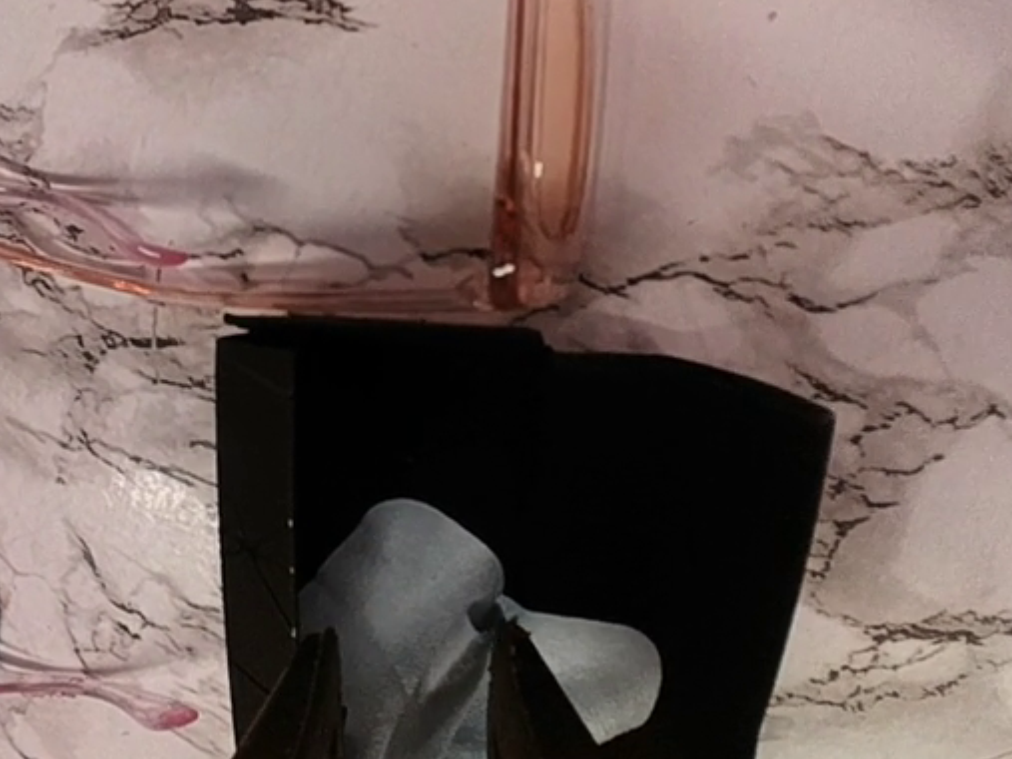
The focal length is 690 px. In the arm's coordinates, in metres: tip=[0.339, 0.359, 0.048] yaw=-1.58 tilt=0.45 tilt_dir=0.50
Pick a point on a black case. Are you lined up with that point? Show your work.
Black case: at (663, 480)
Going straight down, the gripper lands at: (449, 582)
Gap right in the picture ≈ 0.038 m
Gap up in the picture ≈ 0.023 m
Picture right, in the arm's axes = (cos(yaw), sin(yaw)) = (cos(-1.58), sin(-1.58)) = (-0.009, -1.000)
Picture up, in the arm's axes = (-sin(yaw), cos(yaw)) = (1.000, -0.009)
Move = gap right × picture right + gap up × picture up = 0.038 × (-0.009, -1.000) + 0.023 × (1.000, -0.009) = (0.023, -0.038) m
Goal = tip + move = (0.339, 0.359) + (0.023, -0.038) = (0.362, 0.321) m
Distance to move = √(0.023² + (-0.038)²) = 0.044 m
Lined up (within 0.02 m)? 0.044 ≥ 0.02, so no
